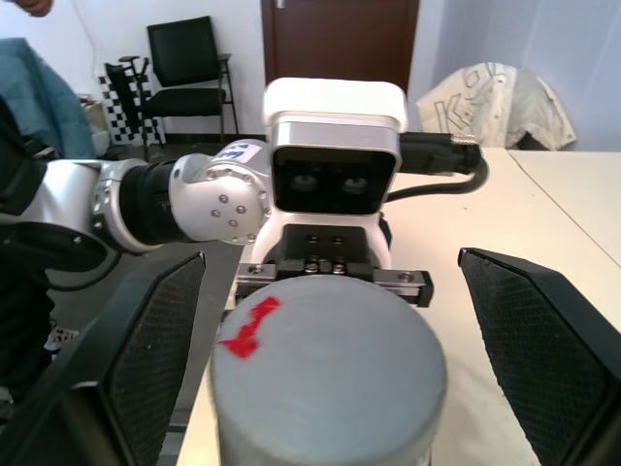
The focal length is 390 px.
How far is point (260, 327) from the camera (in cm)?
7.6
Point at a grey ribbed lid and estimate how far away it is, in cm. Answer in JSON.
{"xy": [331, 365], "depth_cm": 6.9}
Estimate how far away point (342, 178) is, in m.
0.14
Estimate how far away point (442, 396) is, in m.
0.07
